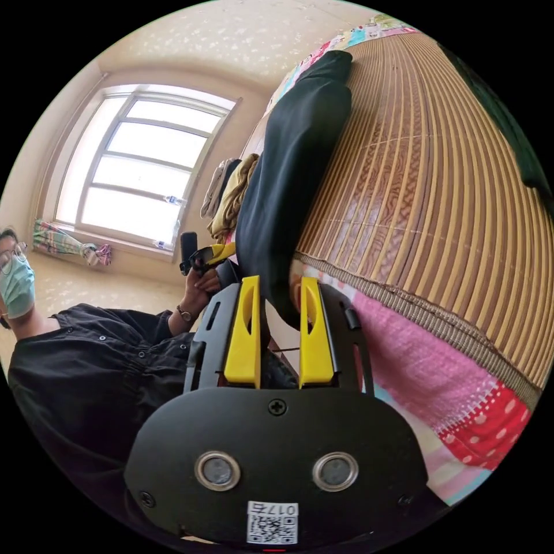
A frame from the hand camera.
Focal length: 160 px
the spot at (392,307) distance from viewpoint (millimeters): 89
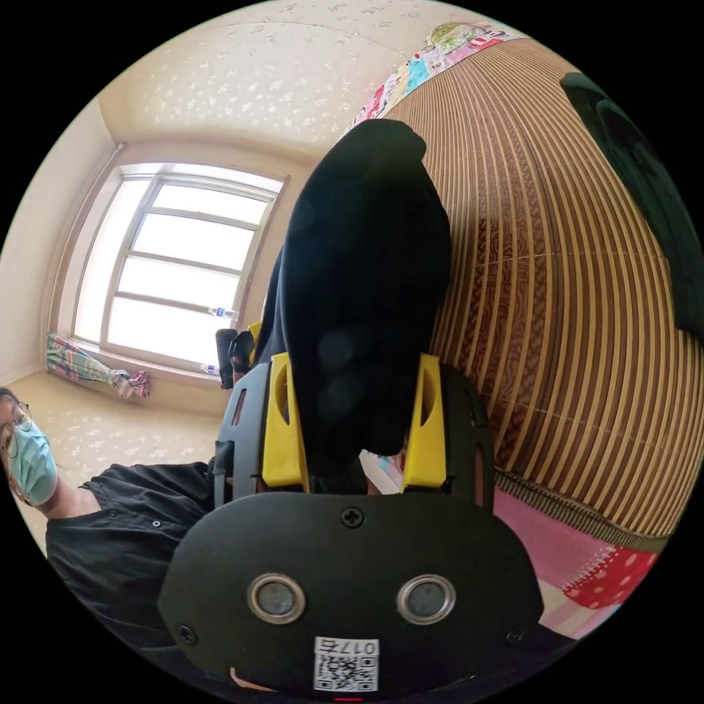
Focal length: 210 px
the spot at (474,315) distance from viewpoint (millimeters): 142
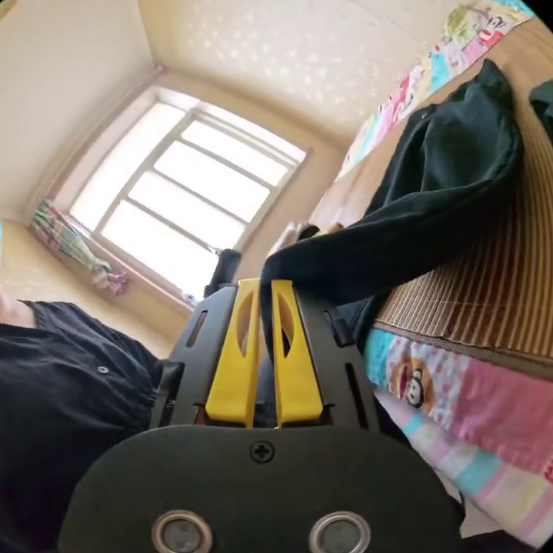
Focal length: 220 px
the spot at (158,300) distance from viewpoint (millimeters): 1651
